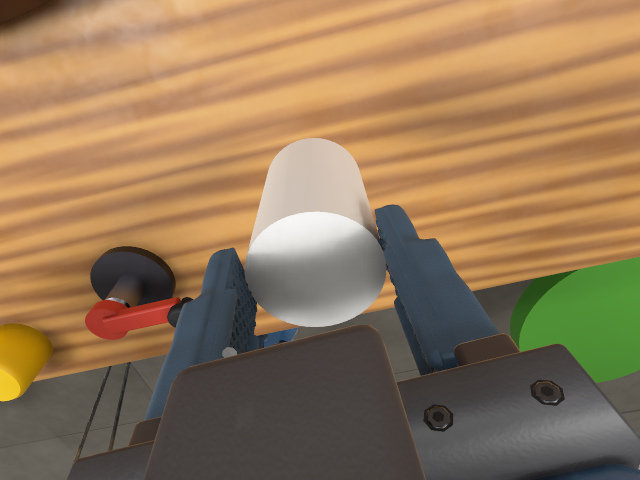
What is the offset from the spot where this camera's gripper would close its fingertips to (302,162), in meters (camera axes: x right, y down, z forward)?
(-0.005, -0.043, 0.026)

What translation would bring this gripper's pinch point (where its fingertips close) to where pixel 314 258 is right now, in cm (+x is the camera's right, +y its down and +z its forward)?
(0.1, 0.1, -0.9)

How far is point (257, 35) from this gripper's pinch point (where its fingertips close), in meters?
0.27

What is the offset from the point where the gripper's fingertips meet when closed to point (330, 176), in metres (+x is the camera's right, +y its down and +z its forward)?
(0.008, -0.034, 0.012)

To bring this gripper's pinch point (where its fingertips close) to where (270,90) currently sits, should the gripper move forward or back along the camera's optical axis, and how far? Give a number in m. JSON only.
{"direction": "forward", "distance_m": 0.210}

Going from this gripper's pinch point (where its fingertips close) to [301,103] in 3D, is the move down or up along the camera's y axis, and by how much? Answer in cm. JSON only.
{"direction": "up", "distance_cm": 13.9}

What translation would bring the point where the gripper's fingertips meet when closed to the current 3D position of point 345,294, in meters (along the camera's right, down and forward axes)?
(0.014, 0.016, 0.001)

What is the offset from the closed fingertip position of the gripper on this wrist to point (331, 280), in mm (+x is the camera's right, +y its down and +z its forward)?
(8, 10, -3)

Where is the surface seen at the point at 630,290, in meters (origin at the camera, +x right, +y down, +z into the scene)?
(0.687, 0.112, 0.857)

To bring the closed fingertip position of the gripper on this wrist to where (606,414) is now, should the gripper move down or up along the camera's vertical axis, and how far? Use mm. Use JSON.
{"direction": "down", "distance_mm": 19}

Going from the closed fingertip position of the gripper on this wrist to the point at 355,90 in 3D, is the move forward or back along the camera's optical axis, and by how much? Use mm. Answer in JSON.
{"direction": "forward", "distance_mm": 212}

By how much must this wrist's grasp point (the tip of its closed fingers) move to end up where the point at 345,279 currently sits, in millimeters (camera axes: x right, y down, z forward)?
(13, 9, -3)

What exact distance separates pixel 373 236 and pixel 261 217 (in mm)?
46

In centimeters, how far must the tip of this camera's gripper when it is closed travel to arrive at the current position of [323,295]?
1.7

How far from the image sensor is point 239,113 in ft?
1.24

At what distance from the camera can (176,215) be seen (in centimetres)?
43.4

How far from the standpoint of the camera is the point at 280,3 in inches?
13.06

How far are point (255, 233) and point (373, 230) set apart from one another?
4.6 cm

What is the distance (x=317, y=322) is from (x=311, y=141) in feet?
0.33

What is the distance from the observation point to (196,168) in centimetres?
40.6
